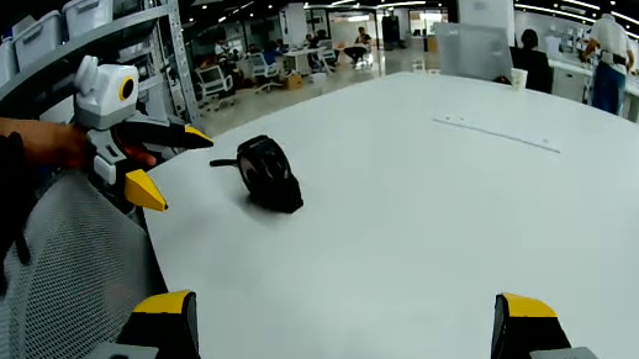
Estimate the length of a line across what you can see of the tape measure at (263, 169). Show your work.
Real span ≈ 11.1 cm
Edges: (237, 148), (303, 202)
Span in pixels = √((303 − 237)² + (202 − 148)²) = 85 px
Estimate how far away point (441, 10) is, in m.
4.579
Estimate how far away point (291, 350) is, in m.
0.161
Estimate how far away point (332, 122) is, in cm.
59.5
